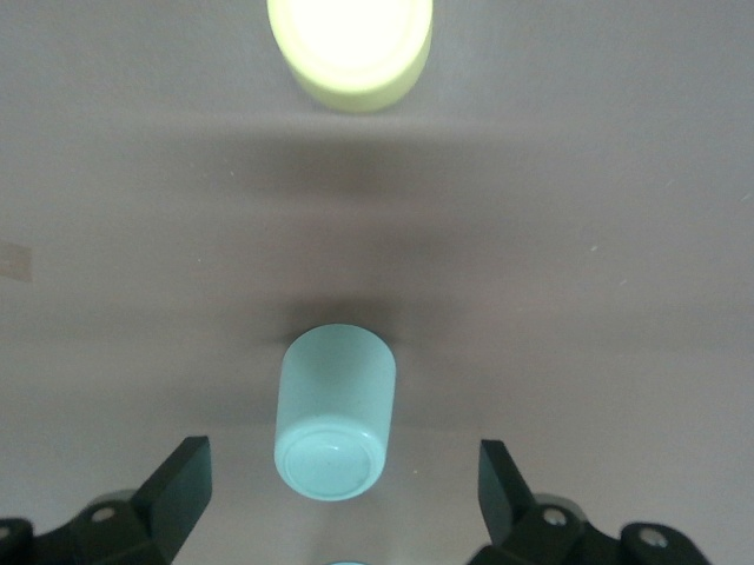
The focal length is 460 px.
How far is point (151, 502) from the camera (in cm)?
11.3
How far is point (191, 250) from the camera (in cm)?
27.0
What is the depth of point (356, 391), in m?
0.243
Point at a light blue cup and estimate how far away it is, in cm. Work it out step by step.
Pixel: (338, 367)
Endpoints: (325, 499), (344, 325)
Size in the image = sqrt((344 - 325)**2 + (499 - 325)**2) = 175 px
Physical size ~ 10.1 cm
Depth = focal length * physical size / size in the image = 460 * 10.1 / 175 = 26.5 cm
